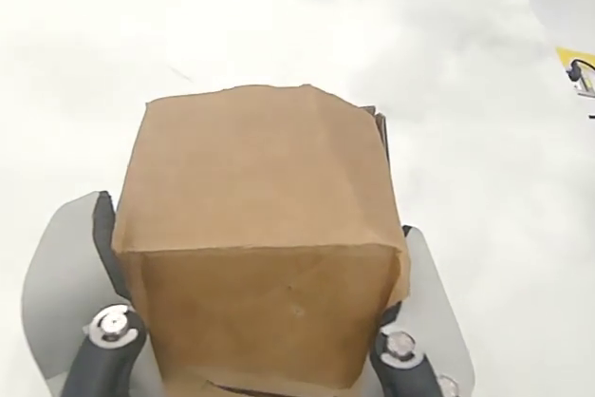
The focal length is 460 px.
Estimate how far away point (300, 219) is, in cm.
10.2
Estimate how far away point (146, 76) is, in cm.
28.5
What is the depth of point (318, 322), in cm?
10.5
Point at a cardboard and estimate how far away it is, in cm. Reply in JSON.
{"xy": [260, 243], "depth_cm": 9.7}
